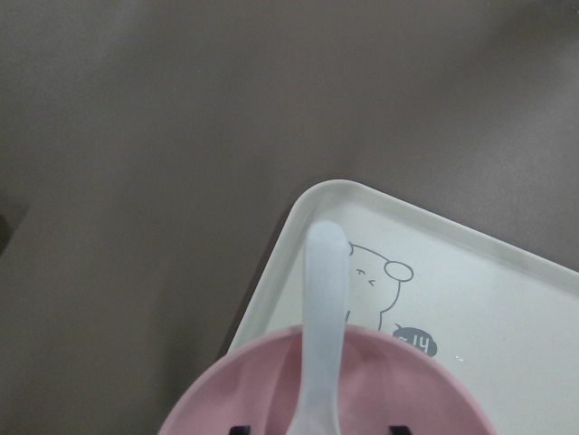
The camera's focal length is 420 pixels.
### I'm checking: pixel (x=393, y=271) further than 110 mm from the camera? Answer yes or no.
Yes.

### how much behind pixel (x=298, y=224) is pixel (x=558, y=68)
(Unit: mm) Number only.
50

### In terms of distance from the camera, does pixel (x=68, y=339) exceed pixel (x=37, y=83)? Answer yes or no.
No.

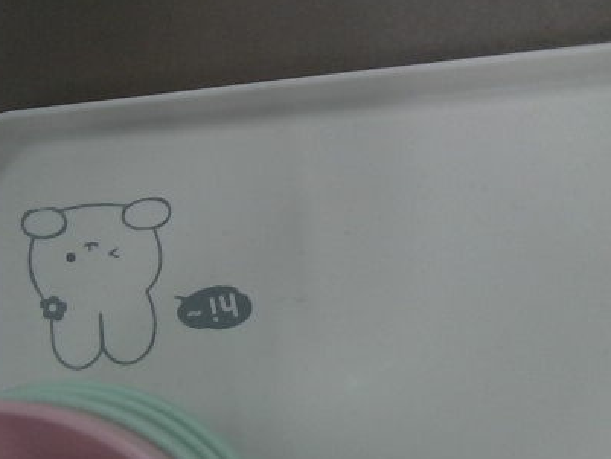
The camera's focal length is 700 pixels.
### I'm checking: pixel (x=489, y=395) further than 130 mm from the camera? Answer yes or no.
Yes.

